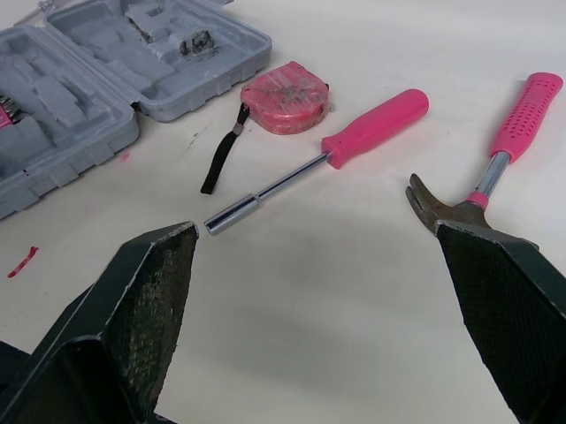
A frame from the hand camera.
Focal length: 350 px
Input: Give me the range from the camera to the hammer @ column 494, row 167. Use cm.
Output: 20.5 cm
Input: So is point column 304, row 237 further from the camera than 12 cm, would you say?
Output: yes
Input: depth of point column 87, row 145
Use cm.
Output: 21.2 cm
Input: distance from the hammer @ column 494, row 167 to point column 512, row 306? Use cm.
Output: 16.7 cm
